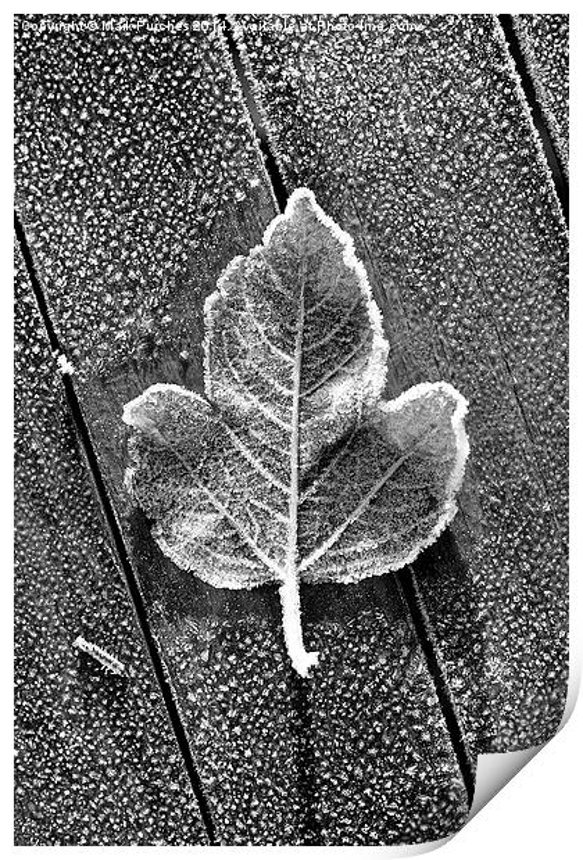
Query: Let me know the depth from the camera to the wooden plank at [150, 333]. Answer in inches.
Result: 14.3
